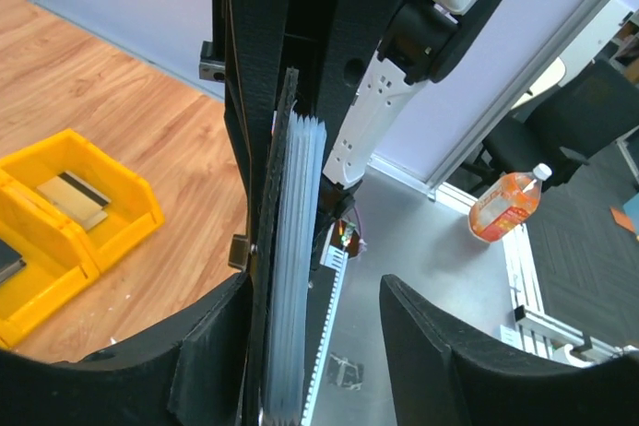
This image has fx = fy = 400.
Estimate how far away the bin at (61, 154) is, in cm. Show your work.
Real size: about 18.6 cm
Edges: (33, 145), (139, 241)
Apparent size = sqrt((139 - 33)^2 + (241 - 145)^2) = 143 px
Depth = focal length * real size / apparent size = 400 * 18.6 / 143 = 52.0 cm
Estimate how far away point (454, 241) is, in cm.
88.8
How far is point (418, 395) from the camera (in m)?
0.090
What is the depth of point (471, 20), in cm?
42.2
